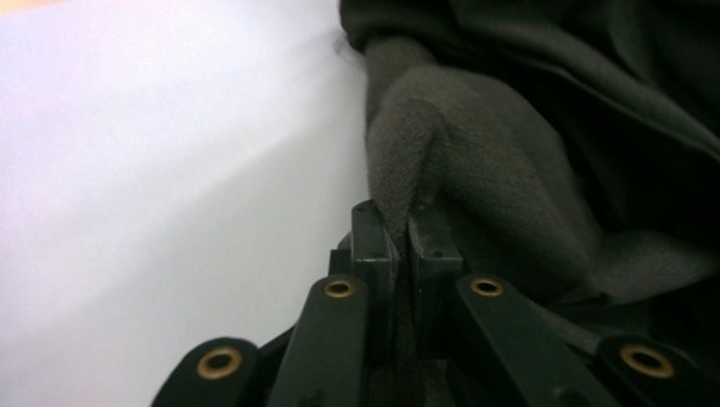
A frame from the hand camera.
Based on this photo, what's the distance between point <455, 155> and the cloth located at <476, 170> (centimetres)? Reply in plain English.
Measured point to point, point <455, 155> and the cloth located at <476, 170> are 0.8 centimeters apart.

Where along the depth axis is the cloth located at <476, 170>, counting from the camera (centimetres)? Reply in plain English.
The depth of the cloth located at <476, 170> is 10.9 centimeters.

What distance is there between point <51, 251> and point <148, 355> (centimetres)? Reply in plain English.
The segment joining point <51, 251> and point <148, 355> has a length of 7.8 centimeters.

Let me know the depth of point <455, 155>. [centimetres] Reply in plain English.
Measured from the camera, point <455, 155> is 10.7 centimeters away.

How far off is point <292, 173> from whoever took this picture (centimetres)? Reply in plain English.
Looking through the camera, point <292, 173> is about 24.9 centimeters away.

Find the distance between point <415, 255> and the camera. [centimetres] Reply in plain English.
From the lens, point <415, 255> is about 8.2 centimeters away.

